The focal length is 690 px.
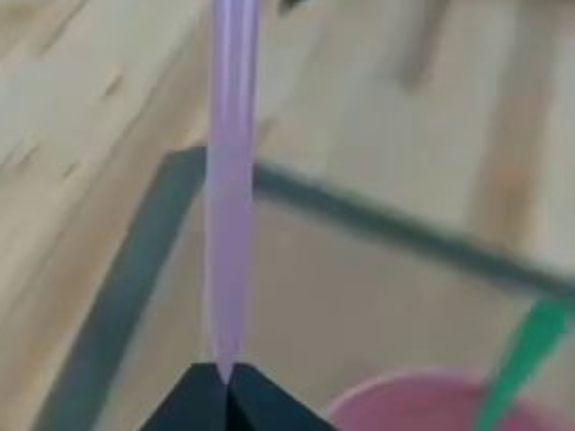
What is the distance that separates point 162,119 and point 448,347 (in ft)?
0.742

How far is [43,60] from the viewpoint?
1.490 feet

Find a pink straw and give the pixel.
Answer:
(234, 128)

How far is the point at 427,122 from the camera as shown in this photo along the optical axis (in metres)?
0.526

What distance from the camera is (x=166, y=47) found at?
496mm

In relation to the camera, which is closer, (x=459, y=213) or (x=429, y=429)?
(x=429, y=429)

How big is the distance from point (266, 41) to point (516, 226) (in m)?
0.220

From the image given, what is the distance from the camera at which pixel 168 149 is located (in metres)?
0.439

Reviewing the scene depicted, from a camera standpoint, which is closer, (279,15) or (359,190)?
(359,190)

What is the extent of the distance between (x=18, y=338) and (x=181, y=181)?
14.5 centimetres

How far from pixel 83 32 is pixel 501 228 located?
1.029 feet

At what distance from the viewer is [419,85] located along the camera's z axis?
549 mm

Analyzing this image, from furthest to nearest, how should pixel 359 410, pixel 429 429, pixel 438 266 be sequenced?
pixel 438 266
pixel 429 429
pixel 359 410

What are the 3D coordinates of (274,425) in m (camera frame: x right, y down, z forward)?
(-0.002, 0.025, 0.081)

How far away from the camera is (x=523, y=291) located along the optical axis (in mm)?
454

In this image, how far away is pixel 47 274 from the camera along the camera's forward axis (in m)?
0.359

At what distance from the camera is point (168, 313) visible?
36.8cm

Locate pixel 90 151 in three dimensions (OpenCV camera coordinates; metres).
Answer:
(-0.123, -0.040, 0.419)
